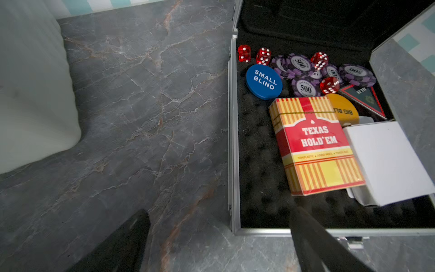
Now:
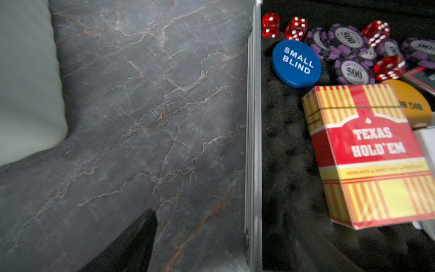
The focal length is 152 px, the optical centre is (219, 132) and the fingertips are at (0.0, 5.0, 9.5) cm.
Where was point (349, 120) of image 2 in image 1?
[299, 121]
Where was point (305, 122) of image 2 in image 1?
[271, 125]
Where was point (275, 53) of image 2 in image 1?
[248, 74]
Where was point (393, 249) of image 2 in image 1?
[335, 213]
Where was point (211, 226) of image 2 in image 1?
[202, 208]
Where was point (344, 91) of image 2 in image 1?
[296, 101]
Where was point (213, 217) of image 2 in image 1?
[203, 200]
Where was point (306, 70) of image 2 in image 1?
[271, 86]
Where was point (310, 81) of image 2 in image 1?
[274, 95]
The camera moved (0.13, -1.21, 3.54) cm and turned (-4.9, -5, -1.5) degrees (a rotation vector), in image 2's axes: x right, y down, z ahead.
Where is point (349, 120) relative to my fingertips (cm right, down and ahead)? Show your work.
In image 1: (299, 121)
Lens distortion: small
Corrected for the turn = (299, 121) rotated by (4.9, 5, 1.5) degrees = (318, 109)
Disparity in x = 318 - 349 = -31 px
Pixels from centre = 318 - 219 = 99 px
Depth = (focal length * move right - pixels from centre * move ahead) / disparity = (152 * 0.13 - 99 * 3.54) / (-31) = (19.76 - 350.46) / (-31) = -330.7 / (-31) = 10.7 cm
Right of the camera = (x - centre x) * depth / focal length = (349 - 219) * 10.7 / 152 = 9.2 cm
Down from the camera = (y - centre y) * depth / focal length = (120 - 132) * 10.7 / 152 = -0.8 cm
Offset = (right, down, depth) - fingertips = (9.2, -0.8, 10.7) - (0.0, 5.0, 9.5) = (9.2, -5.8, 1.2) cm
Between the fingers? no
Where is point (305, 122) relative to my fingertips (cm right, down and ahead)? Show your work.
In image 1: (271, 125)
Lens distortion: small
Corrected for the turn = (271, 125) rotated by (4.9, 5, 1.5) degrees = (287, 113)
Disparity in x = 287 - 305 = -18 px
Pixels from centre = 287 - 219 = 68 px
Depth = (focal length * move right - pixels from centre * move ahead) / disparity = (152 * 0.13 - 68 * 3.54) / (-18) = (19.76 - 240.72) / (-18) = -220.96 / (-18) = 12.3 cm
Right of the camera = (x - centre x) * depth / focal length = (305 - 219) * 12.3 / 152 = 7.0 cm
Down from the camera = (y - centre y) * depth / focal length = (122 - 132) * 12.3 / 152 = -0.8 cm
Offset = (right, down, depth) - fingertips = (7.0, -0.8, 12.3) - (0.0, 5.0, 9.5) = (7.0, -5.8, 2.8) cm
Between the fingers? no
